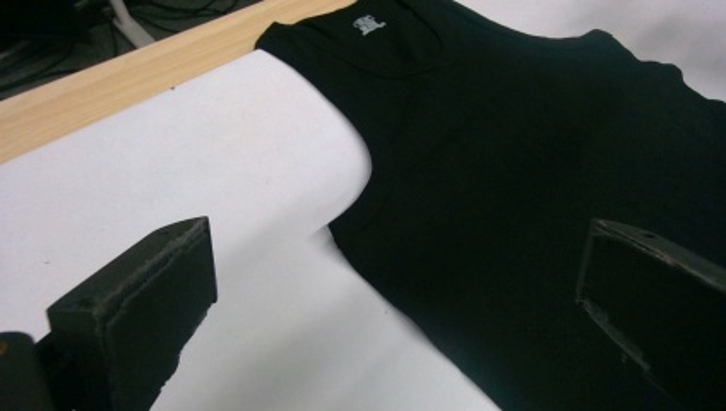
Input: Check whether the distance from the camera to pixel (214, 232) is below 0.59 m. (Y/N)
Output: Y
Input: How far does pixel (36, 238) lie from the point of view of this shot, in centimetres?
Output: 23.0 cm
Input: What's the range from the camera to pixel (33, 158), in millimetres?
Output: 260 mm
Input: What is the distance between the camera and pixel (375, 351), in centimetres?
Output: 20.8 cm
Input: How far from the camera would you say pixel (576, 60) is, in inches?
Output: 14.1 in
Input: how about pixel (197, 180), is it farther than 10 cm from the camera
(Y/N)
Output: Y
